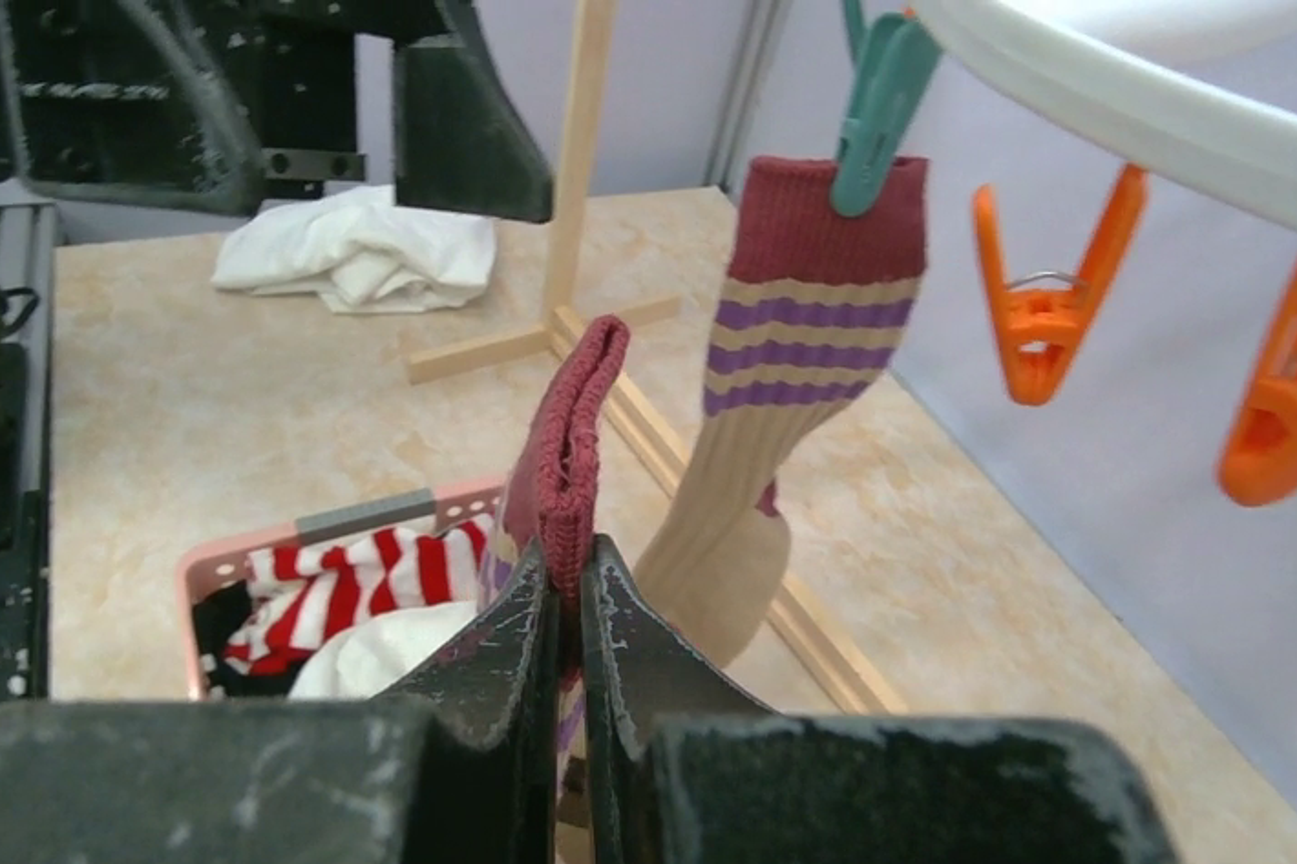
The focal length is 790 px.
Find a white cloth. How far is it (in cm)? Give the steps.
Location: (384, 256)
Opposite edges: (221, 250), (494, 250)
Apparent size = 494 - 221 = 273 px
Actual size ≈ 24.3 cm
Distance = focal length × actual size / apparent size = 790 × 24.3 / 273 = 70.3 cm
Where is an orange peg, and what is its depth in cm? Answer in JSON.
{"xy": [1040, 318], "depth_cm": 18.0}
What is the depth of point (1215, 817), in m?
0.502
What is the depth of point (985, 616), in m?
0.584
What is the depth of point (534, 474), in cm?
14.2
